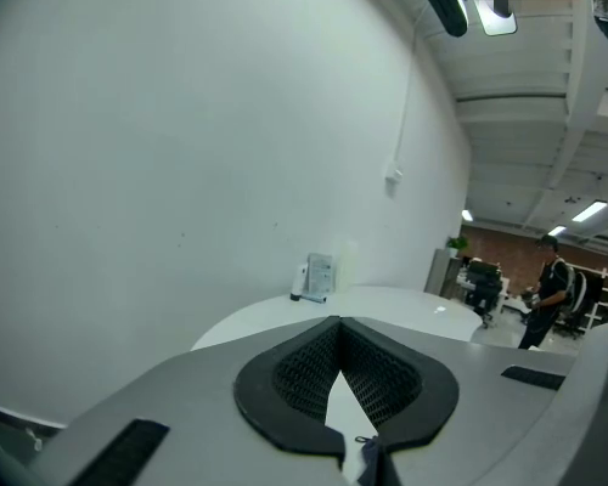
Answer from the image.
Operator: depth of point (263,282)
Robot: It's roughly 572 millimetres from the lens.
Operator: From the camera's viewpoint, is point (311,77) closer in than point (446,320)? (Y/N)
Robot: Y.
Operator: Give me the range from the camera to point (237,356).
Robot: Somewhere near 74 millimetres.
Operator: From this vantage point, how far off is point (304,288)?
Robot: Approximately 629 millimetres.
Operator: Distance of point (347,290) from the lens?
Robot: 720 millimetres, roughly.
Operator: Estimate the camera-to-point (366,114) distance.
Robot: It's 617 millimetres away.
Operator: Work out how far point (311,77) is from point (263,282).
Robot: Around 681 millimetres.
